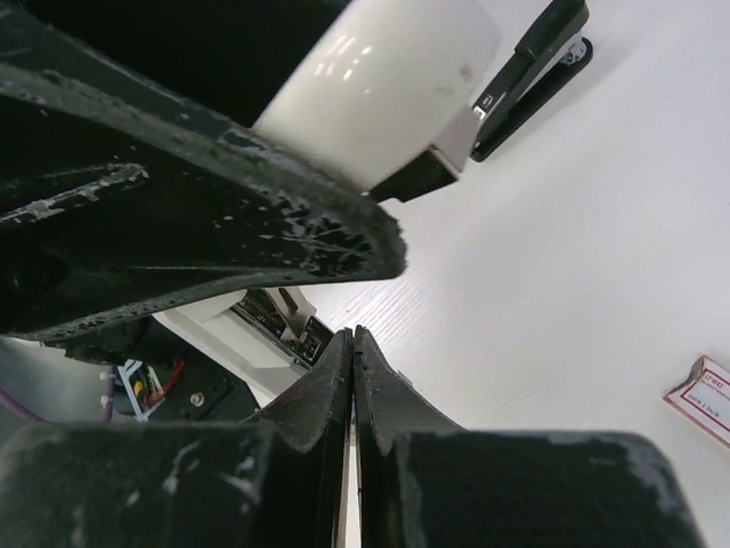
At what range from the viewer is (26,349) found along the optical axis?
1.961 ft

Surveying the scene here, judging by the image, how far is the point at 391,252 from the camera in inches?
2.33

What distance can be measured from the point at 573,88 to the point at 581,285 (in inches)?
7.58

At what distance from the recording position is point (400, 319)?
15.97 inches

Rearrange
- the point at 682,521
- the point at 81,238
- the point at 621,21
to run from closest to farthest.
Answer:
1. the point at 682,521
2. the point at 81,238
3. the point at 621,21

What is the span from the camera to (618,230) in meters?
0.36

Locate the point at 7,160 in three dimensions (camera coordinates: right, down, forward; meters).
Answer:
(-0.050, -0.016, 0.062)

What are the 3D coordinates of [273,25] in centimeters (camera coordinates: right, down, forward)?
(-1.4, -3.9, 6.9)

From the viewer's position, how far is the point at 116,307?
0.264 ft

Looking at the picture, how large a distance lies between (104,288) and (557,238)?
0.36 metres

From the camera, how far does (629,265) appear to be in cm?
34.6

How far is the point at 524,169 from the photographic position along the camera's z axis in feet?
1.33

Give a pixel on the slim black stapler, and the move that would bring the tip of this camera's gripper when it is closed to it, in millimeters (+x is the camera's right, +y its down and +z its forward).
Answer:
(534, 63), offset (148, -202, 227)

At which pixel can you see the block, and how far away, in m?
[381,87], 0.048 m

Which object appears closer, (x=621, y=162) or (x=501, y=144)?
(x=621, y=162)

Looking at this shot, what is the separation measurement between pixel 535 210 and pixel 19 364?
2.198ft

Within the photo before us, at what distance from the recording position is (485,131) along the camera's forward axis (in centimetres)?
40.3

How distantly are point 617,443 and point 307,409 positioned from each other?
59 mm

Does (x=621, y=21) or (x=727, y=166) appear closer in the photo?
(x=727, y=166)
